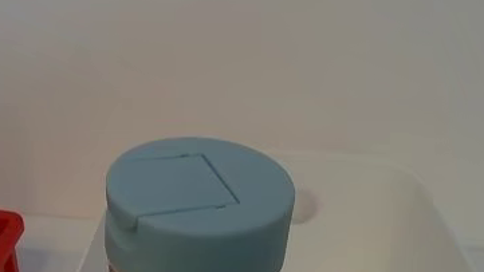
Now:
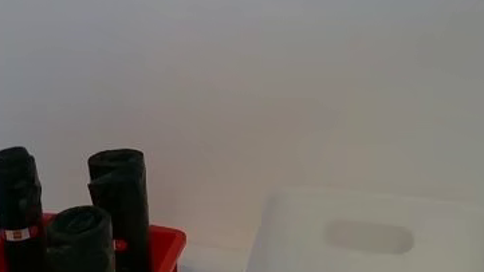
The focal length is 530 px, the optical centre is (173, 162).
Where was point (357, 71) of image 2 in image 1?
out of view
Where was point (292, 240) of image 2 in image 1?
hidden
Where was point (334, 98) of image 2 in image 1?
[213, 22]
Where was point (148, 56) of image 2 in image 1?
out of view
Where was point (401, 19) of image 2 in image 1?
out of view
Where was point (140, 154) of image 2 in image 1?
out of view
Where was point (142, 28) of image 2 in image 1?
out of view
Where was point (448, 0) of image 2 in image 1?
out of view
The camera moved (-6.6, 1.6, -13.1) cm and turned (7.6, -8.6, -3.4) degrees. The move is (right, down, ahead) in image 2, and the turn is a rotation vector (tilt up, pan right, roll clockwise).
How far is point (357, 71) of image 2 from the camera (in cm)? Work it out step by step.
In image 1: out of view, so can't triangulate
Depth by eye: about 50.6 cm
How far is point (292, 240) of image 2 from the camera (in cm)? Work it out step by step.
In image 1: hidden, so can't triangulate
Depth by eye: about 51.0 cm
